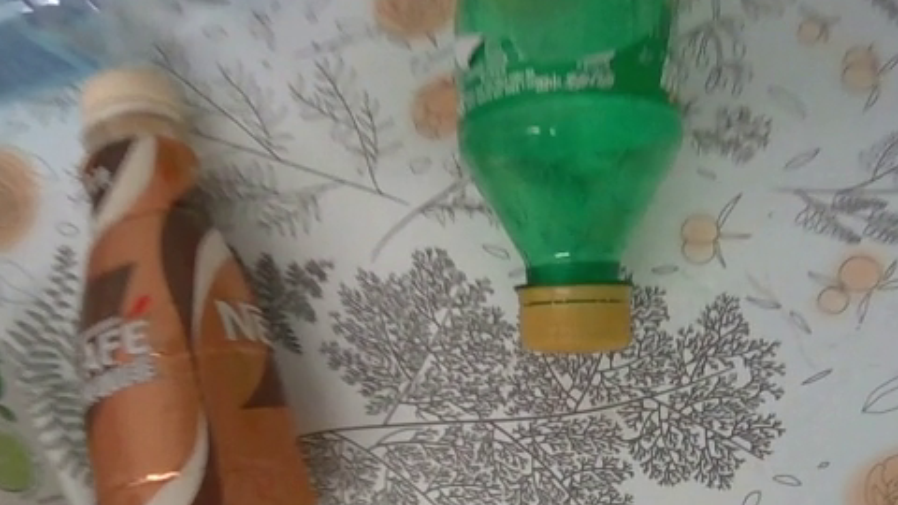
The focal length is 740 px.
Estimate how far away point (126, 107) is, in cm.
23.4
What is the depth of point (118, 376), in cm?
19.8
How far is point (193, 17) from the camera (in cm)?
26.5
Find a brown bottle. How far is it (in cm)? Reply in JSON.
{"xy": [186, 410], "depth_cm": 19.6}
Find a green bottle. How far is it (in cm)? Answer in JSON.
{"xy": [567, 92], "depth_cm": 17.8}
